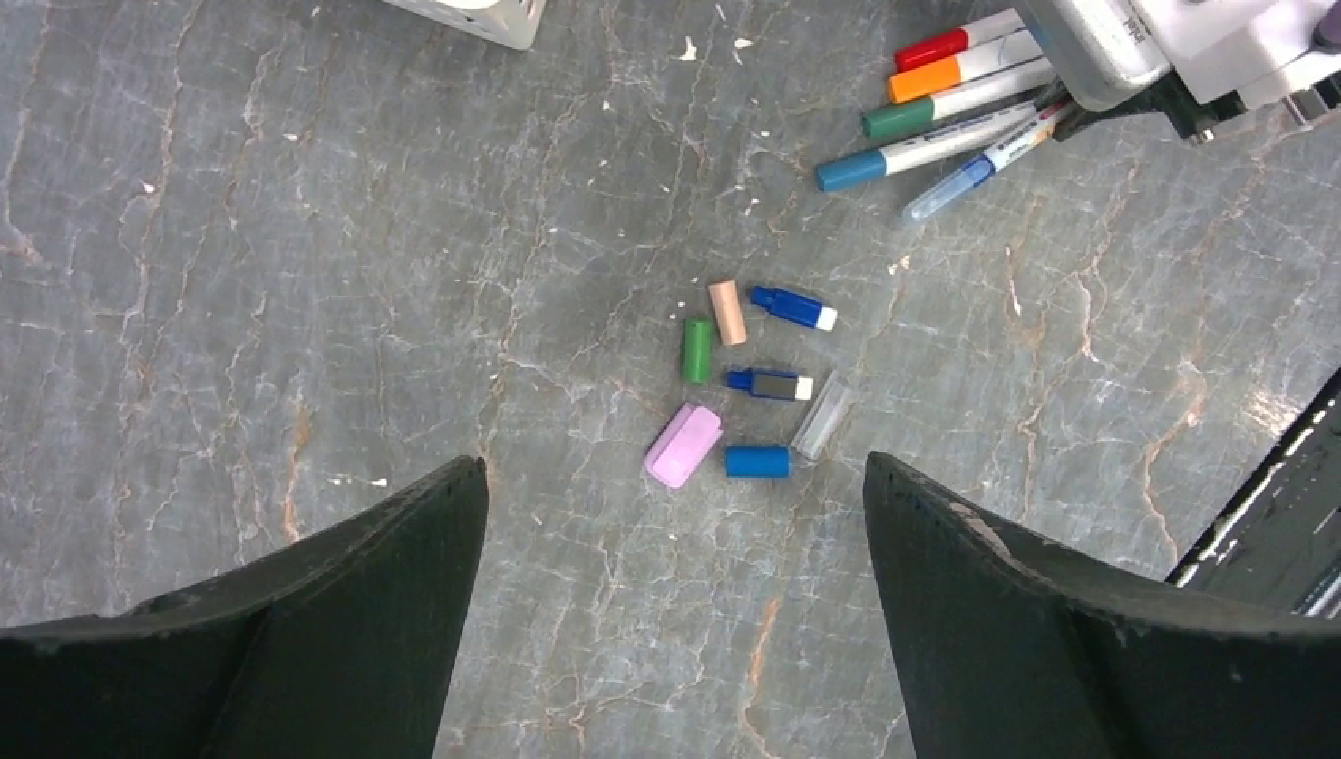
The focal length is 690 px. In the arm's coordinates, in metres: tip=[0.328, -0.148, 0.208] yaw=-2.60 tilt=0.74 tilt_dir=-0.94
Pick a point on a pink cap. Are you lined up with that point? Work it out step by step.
Pink cap: at (682, 446)
Where the gripper would land if lowered vertically: (704, 365)
Error right in the picture ≈ -0.011 m
Error up in the picture ≈ -0.039 m
Picture right, in the arm's axes = (cos(yaw), sin(yaw)) = (cos(-2.60), sin(-2.60)) = (-0.857, -0.516)
Picture up, in the arm's axes = (-sin(yaw), cos(yaw)) = (0.516, -0.857)
Move = error right × picture right + error up × picture up = -0.011 × (-0.857, -0.516) + (-0.039) × (0.516, -0.857) = (-0.011, 0.039) m
Goal = tip + move = (0.328, -0.148) + (-0.011, 0.039) = (0.317, -0.109) m
Distance to move = √((-0.011)² + 0.039²) = 0.041 m
Lined up (within 0.02 m)? 0.041 ≥ 0.02, so no
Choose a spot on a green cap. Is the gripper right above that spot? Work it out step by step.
Green cap: at (891, 122)
Where the gripper would land if lowered vertically: (704, 365)
Error right in the picture ≈ 0.085 m
Error up in the picture ≈ 0.112 m
Picture right, in the arm's axes = (cos(yaw), sin(yaw)) = (cos(-2.60), sin(-2.60)) = (-0.857, -0.516)
Picture up, in the arm's axes = (-sin(yaw), cos(yaw)) = (0.516, -0.857)
Move = error right × picture right + error up × picture up = 0.085 × (-0.857, -0.516) + 0.112 × (0.516, -0.857) = (-0.015, -0.140) m
Goal = tip + move = (0.328, -0.148) + (-0.015, -0.140) = (0.313, -0.288) m
Distance to move = √((-0.015)² + (-0.140)²) = 0.141 m
Lined up (within 0.02 m)? 0.141 ≥ 0.02, so no
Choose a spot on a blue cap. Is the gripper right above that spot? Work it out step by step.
Blue cap: at (854, 169)
Where the gripper would land if lowered vertically: (704, 365)
Error right in the picture ≈ 0.069 m
Error up in the picture ≈ 0.091 m
Picture right, in the arm's axes = (cos(yaw), sin(yaw)) = (cos(-2.60), sin(-2.60)) = (-0.857, -0.516)
Picture up, in the arm's axes = (-sin(yaw), cos(yaw)) = (0.516, -0.857)
Move = error right × picture right + error up × picture up = 0.069 × (-0.857, -0.516) + 0.091 × (0.516, -0.857) = (-0.012, -0.114) m
Goal = tip + move = (0.328, -0.148) + (-0.012, -0.114) = (0.316, -0.262) m
Distance to move = √((-0.012)² + (-0.114)²) = 0.115 m
Lined up (within 0.02 m)? 0.115 ≥ 0.02, so no
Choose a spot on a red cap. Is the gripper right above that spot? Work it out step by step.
Red cap: at (943, 46)
Where the gripper would land if lowered vertically: (704, 365)
Error right in the picture ≈ 0.107 m
Error up in the picture ≈ 0.145 m
Picture right, in the arm's axes = (cos(yaw), sin(yaw)) = (cos(-2.60), sin(-2.60)) = (-0.857, -0.516)
Picture up, in the arm's axes = (-sin(yaw), cos(yaw)) = (0.516, -0.857)
Move = error right × picture right + error up × picture up = 0.107 × (-0.857, -0.516) + 0.145 × (0.516, -0.857) = (-0.017, -0.179) m
Goal = tip + move = (0.328, -0.148) + (-0.017, -0.179) = (0.311, -0.327) m
Distance to move = √((-0.017)² + (-0.179)²) = 0.180 m
Lined up (within 0.02 m)? 0.180 ≥ 0.02, so no
